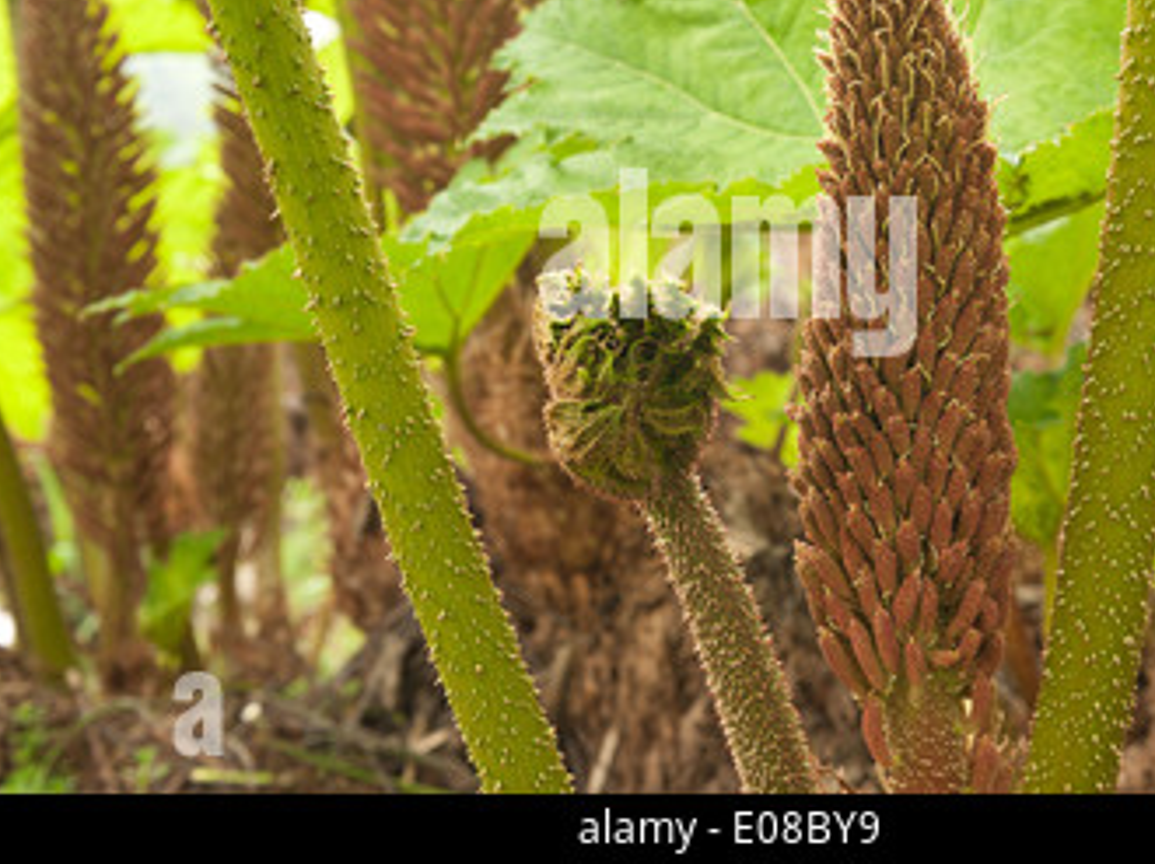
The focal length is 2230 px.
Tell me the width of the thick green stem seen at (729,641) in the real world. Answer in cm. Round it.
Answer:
4 cm
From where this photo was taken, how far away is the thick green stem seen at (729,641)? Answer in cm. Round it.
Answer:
125 cm
